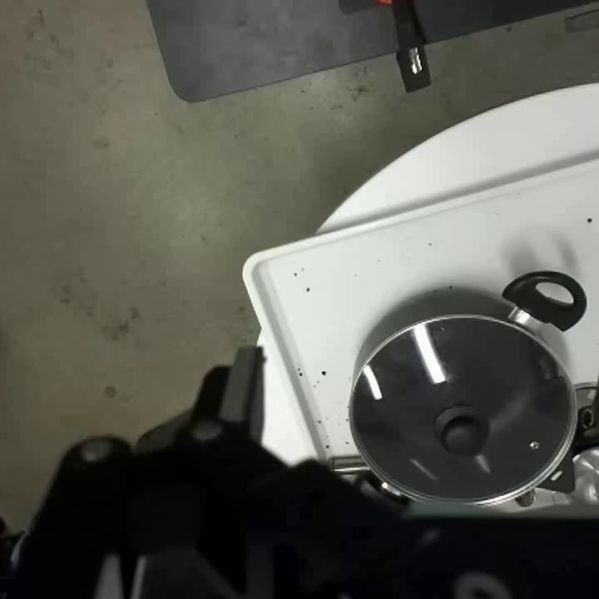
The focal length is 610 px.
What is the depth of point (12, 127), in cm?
151.3
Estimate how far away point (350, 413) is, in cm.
72.1
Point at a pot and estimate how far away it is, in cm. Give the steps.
Position in the image: (462, 393)
Endpoints: (355, 376), (574, 392)
Size in the image = √((574 − 355)² + (392 − 376)²) = 220 px
Actual size ≈ 24.1 cm
Distance = focal length × actual size ÷ size in the image = 610 × 24.1 ÷ 220 = 66.8 cm
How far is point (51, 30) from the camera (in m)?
1.410
